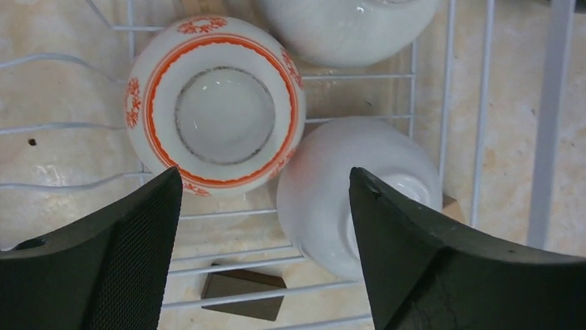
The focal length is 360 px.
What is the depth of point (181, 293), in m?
0.273
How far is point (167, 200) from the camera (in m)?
0.126
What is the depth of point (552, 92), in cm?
17.5
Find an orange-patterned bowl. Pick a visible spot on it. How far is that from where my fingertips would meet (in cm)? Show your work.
Where the fingertips would meet: pixel (266, 177), depth ~ 14.9 cm
Orange-patterned bowl: pixel (216, 105), depth ~ 16.8 cm
Forward = object depth - fingertip depth = 16.8 - 14.9 = 1.9 cm
Right of the fingertips ~ -2.3 cm
Down from the fingertips ~ -3.1 cm
Total distance = sqrt(forward**2 + right**2 + down**2) = sqrt(1.9**2 + (-2.3)**2 + (-3.1)**2) = 4.3 cm
